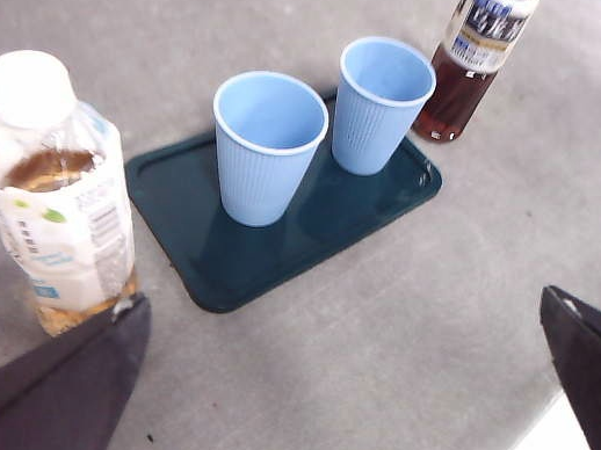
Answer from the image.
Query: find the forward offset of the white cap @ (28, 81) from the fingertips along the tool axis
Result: 117 mm.
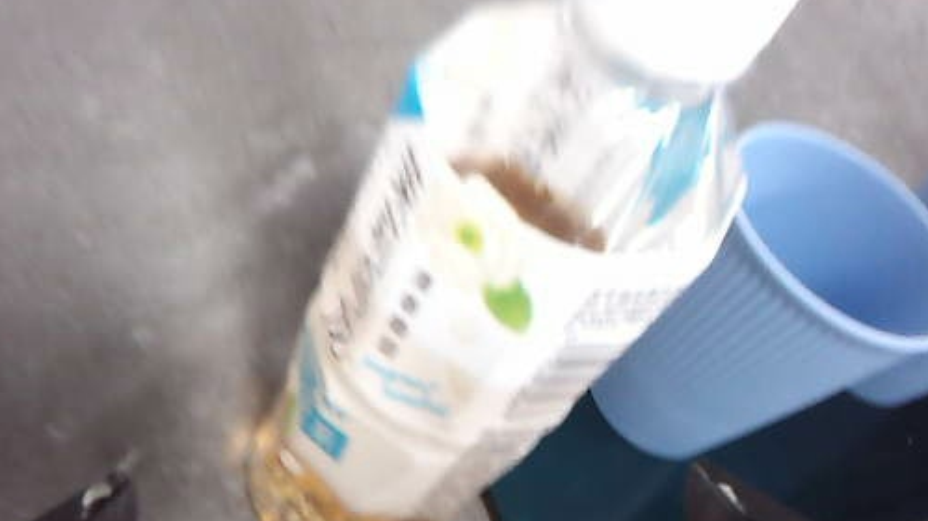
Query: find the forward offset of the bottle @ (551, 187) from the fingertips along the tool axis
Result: 30 mm.
